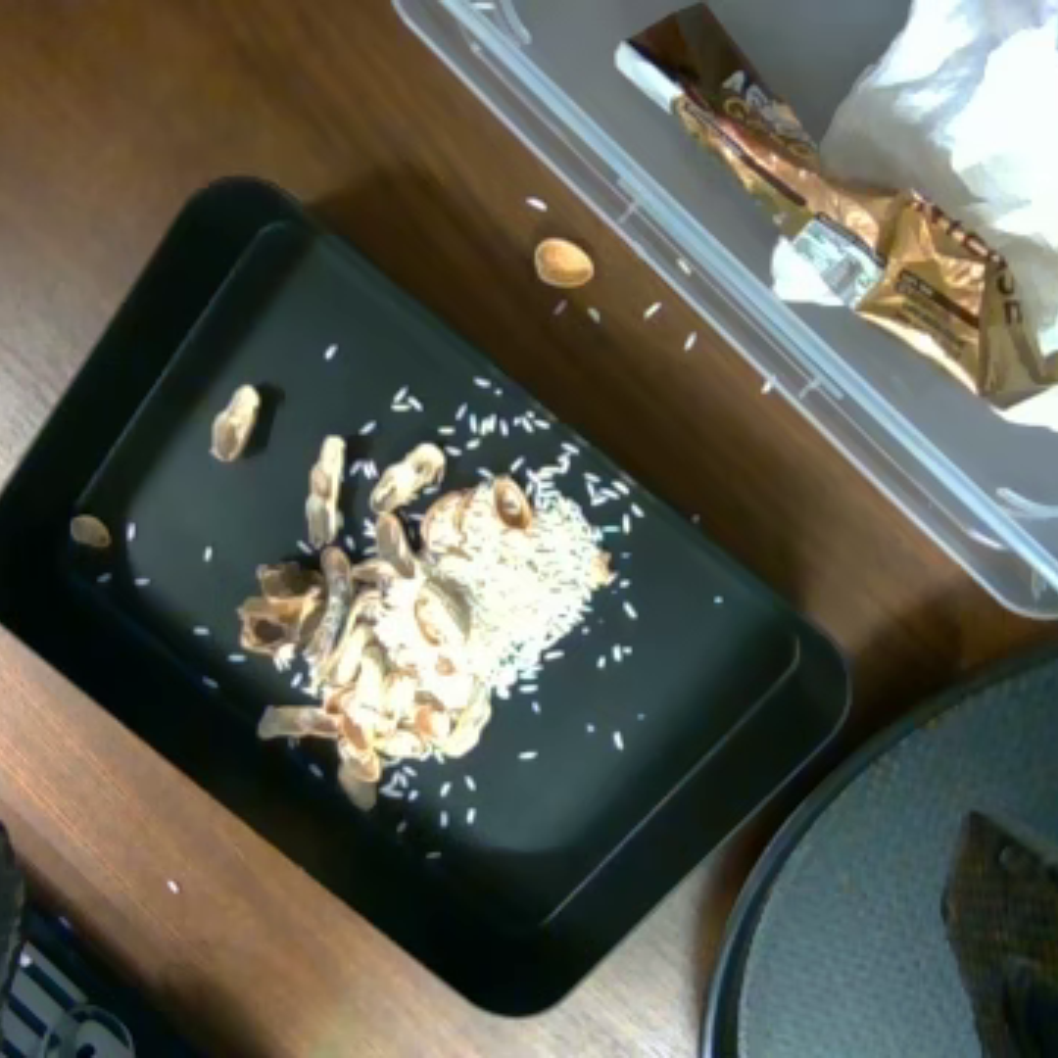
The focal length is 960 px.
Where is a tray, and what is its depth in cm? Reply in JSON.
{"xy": [506, 894], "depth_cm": 38.1}
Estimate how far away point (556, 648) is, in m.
0.357
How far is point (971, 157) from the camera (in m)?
0.281
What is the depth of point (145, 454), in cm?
36.6
